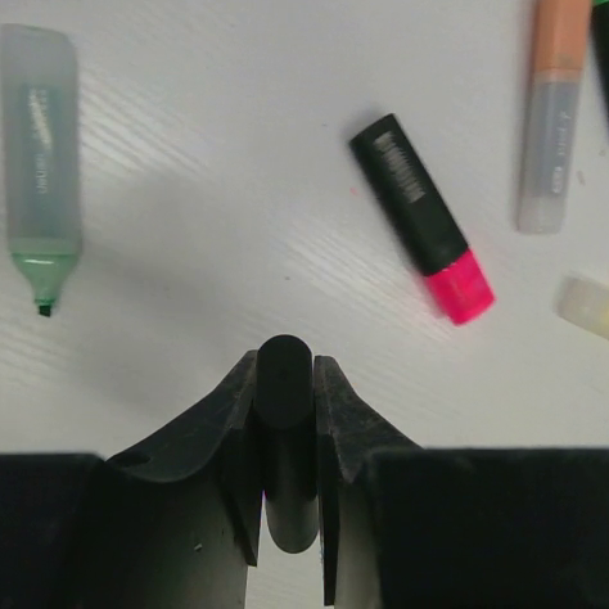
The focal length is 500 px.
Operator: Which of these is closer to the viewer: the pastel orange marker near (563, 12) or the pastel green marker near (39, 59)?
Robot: The pastel green marker is nearer.
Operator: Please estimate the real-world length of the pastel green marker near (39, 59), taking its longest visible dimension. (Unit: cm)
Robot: It's 10 centimeters long.
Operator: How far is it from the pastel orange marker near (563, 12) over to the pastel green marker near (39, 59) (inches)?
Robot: I'd say 9 inches.
